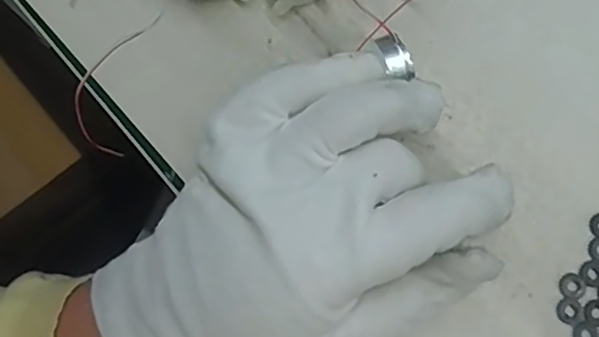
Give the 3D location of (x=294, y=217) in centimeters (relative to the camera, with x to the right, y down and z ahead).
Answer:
(-0.1, 1.6, 19.9)

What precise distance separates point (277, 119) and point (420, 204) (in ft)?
0.194

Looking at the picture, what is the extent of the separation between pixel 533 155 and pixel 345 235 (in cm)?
10.8

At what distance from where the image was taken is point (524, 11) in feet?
0.849

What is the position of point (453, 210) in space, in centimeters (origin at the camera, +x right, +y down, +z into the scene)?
(5.4, 1.4, 20.4)

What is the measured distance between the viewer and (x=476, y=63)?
10.13 inches

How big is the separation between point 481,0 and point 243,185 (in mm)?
144

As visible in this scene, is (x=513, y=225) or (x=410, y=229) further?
(x=513, y=225)

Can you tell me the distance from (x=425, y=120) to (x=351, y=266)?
65mm

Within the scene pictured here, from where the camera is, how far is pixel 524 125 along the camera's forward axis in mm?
254

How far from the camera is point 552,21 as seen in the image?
0.258m

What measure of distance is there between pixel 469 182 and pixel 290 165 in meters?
0.066

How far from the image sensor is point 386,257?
0.199 meters

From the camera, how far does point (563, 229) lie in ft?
0.821

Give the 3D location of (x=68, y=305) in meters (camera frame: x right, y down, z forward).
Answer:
(-0.097, 0.057, 0.249)

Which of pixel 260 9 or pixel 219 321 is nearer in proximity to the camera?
pixel 219 321

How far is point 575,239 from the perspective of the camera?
25.0 centimetres

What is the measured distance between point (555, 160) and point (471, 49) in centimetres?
6.1

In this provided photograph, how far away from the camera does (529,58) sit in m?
0.257

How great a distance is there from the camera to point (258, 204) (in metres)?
0.202

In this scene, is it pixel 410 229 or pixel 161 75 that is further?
pixel 161 75
